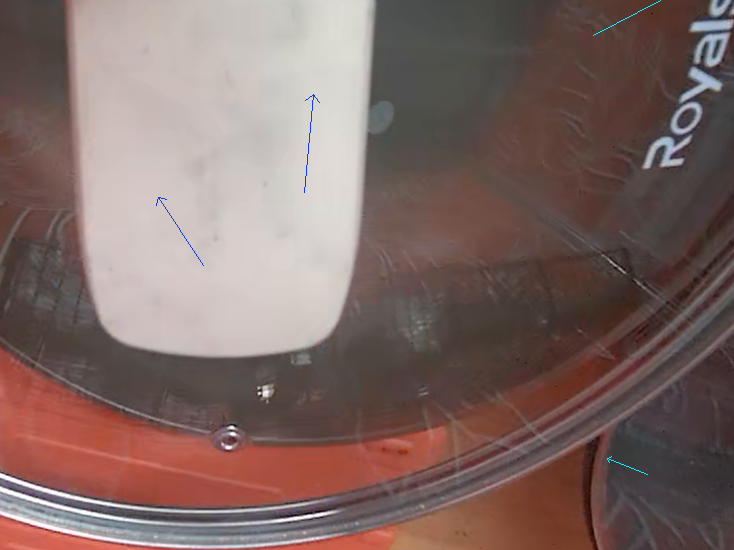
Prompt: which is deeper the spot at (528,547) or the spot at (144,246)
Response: The spot at (528,547)

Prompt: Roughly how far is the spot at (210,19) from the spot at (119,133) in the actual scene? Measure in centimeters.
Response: 1.8 centimeters

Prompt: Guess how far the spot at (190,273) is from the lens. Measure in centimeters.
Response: 9.8 centimeters

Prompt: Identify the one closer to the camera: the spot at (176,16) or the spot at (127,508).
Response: The spot at (176,16)

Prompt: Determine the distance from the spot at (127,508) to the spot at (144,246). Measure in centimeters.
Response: 13.8 centimeters

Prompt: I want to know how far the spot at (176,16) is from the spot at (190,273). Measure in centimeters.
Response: 3.3 centimeters

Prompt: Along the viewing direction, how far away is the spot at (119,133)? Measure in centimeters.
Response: 8.8 centimeters

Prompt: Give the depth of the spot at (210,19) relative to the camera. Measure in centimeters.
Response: 8.5 centimeters

